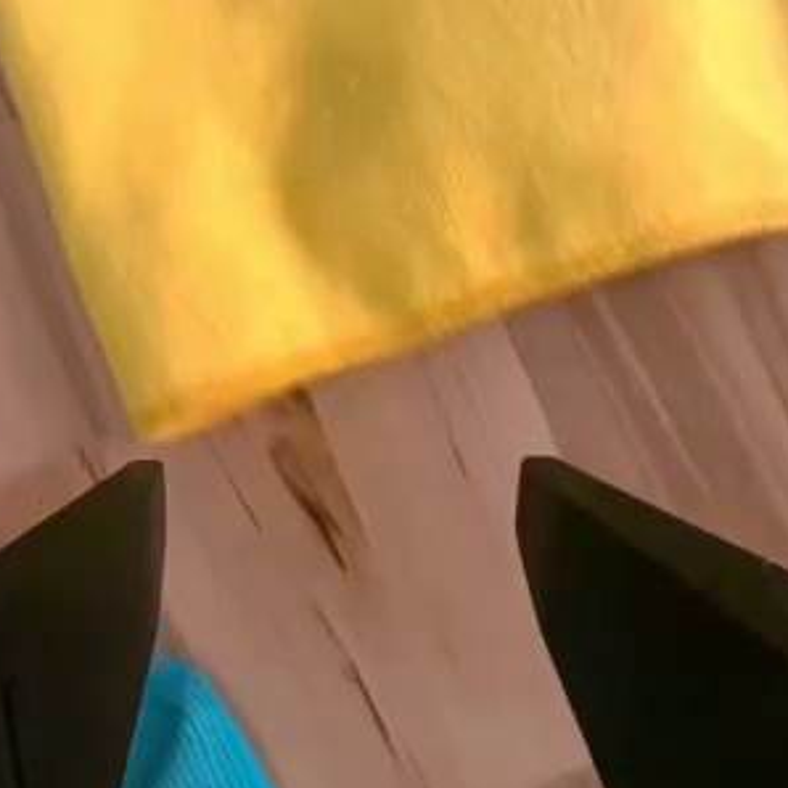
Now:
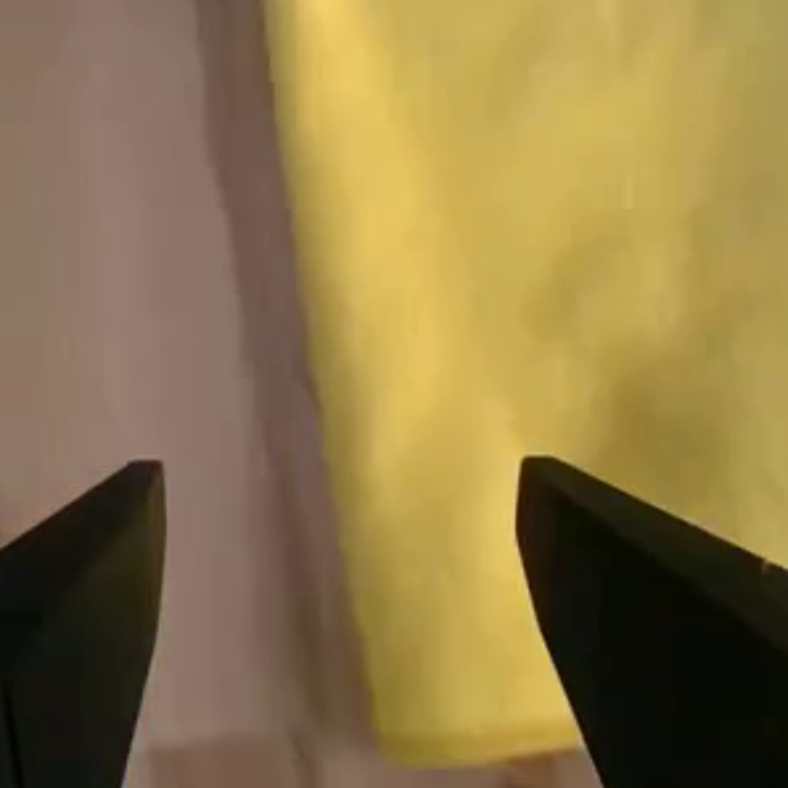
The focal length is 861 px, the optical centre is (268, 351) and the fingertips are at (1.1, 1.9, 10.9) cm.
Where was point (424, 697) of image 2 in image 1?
[149, 367]
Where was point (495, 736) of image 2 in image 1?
[221, 380]
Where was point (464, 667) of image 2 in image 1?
[181, 330]
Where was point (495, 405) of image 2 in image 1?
[192, 82]
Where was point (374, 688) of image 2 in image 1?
[116, 379]
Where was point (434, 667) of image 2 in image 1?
[155, 339]
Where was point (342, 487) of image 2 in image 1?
[53, 199]
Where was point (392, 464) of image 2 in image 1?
[93, 159]
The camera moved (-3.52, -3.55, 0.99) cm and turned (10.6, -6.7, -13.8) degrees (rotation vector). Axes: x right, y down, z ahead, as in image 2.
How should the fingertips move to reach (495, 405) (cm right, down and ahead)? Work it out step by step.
Match in image 1: (192, 82)
Lens distortion: small
With the camera's turn undone = (192, 82) rotated by (-10.6, 6.7, 13.8) degrees = (338, 250)
Shift in x = 338 - 495 = -157 px
Pixels from centre = 338 - 268 = 70 px
Depth = (focal length · move right - pixels from centre · move ahead) / shift = (861 · (-3.52) - 70 · 0.99) / (-157) = (-3030.72 - 69.3) / (-157) = -3100.02 / (-157) = 19.7 cm
Right of the camera = (x - centre x) · depth / focal length = (495 - 268) · 19.7 / 861 = 5.2 cm
Down from the camera = (y - centre y) · depth / focal length = (405 - 351) · 19.7 / 861 = 1.2 cm
Offset = (right, down, depth) - fingertips = (5.2, 1.2, 19.7) - (1.1, 1.9, 10.9) = (4.1, -0.7, 8.8) cm
Between the fingers? no
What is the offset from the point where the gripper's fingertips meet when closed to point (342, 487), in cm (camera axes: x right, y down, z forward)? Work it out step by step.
Match in image 1: (53, 199)
Lens distortion: small
With the camera's turn undone = (53, 199) rotated by (-10.6, 6.7, 13.8) degrees = (182, 327)
Shift in x = 182 - 342 = -160 px
Pixels from centre = 182 - 268 = -86 px
Depth = (focal length · move right - pixels from centre · move ahead) / shift = (861 · (-3.52) - (-86) · 0.99) / (-160) = (-3030.72 - (-85.14)) / (-160) = -2945.58 / (-160) = 18.4 cm
Right of the camera = (x - centre x) · depth / focal length = (342 - 268) · 18.4 / 861 = 1.6 cm
Down from the camera = (y - centre y) · depth / focal length = (487 - 351) · 18.4 / 861 = 2.9 cm
Offset = (right, down, depth) - fingertips = (1.6, 2.9, 18.4) - (1.1, 1.9, 10.9) = (0.5, 1.0, 7.5) cm
Between the fingers? no
